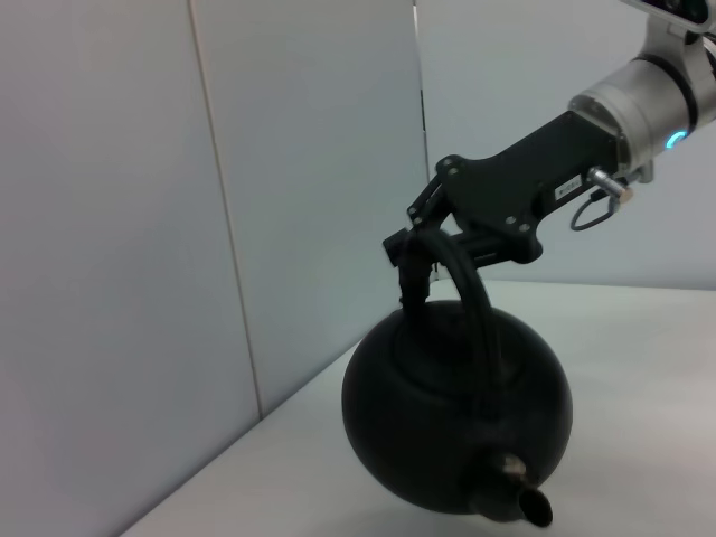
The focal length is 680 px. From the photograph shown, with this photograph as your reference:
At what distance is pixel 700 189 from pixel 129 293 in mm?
623

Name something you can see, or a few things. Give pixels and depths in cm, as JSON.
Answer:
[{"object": "thin black arched handle", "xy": [470, 293], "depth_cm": 34.2}]

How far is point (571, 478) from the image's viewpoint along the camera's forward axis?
483mm

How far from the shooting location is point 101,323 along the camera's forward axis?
1.531 ft

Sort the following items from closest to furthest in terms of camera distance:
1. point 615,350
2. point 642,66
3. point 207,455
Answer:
point 642,66, point 207,455, point 615,350

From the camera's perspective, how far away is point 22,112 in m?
0.408

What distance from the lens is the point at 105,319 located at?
469 mm

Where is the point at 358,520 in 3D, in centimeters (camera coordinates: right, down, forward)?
(0.6, 17.1, 46.9)

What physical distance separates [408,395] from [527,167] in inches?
5.64

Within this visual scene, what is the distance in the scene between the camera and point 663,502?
445mm

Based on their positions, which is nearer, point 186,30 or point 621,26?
point 186,30

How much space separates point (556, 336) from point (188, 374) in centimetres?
38.7

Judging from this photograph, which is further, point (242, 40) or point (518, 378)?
point (242, 40)

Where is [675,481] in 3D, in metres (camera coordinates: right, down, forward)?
(0.219, 0.142, 0.464)

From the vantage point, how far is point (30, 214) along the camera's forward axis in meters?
0.417

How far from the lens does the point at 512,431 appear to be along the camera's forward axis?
1.144ft

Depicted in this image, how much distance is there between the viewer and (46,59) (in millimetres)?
419

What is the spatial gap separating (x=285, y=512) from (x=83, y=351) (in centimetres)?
18.0
